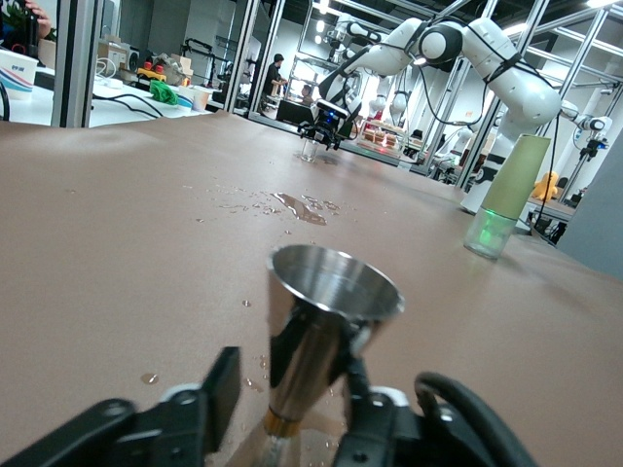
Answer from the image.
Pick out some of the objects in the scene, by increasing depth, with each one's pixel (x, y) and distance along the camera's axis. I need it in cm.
1. green bottle: [492, 227]; 71.0 cm
2. green cloth: [160, 90]; 148.9 cm
3. white paper cup: [185, 95]; 151.7 cm
4. white paper cup: [200, 101]; 160.0 cm

